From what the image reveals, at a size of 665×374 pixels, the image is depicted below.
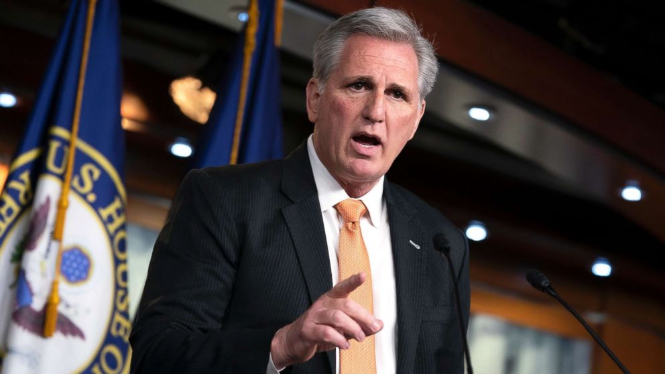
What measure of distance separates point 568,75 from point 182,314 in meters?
6.78

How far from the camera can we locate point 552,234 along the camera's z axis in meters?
15.3

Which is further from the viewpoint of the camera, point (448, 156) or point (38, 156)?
point (448, 156)

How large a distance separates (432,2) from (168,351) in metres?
5.39

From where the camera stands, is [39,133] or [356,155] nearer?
[356,155]

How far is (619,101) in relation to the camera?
35.1ft

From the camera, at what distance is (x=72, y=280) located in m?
6.41

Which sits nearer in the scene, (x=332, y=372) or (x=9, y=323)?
(x=332, y=372)

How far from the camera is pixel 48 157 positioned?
21.1 ft

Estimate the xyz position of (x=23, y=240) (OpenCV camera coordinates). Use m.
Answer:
(-1.07, 0.18, 6.27)

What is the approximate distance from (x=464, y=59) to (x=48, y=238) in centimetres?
324

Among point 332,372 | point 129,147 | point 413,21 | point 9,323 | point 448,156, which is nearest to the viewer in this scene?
point 332,372

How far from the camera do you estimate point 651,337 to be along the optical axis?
1712cm

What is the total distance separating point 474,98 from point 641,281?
273 inches

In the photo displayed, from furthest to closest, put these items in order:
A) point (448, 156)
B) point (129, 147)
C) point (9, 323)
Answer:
point (448, 156), point (129, 147), point (9, 323)

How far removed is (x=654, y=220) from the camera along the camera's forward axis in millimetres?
13570

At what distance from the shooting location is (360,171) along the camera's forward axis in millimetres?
4028

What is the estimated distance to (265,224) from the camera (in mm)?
3828

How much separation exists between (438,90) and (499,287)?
595 cm

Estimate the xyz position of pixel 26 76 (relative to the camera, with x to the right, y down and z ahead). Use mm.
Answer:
(-1770, -638, 10485)

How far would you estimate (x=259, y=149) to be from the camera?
23.7ft

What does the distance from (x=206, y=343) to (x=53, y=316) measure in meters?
2.81

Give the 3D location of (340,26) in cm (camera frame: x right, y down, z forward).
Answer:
(2, -38, 428)
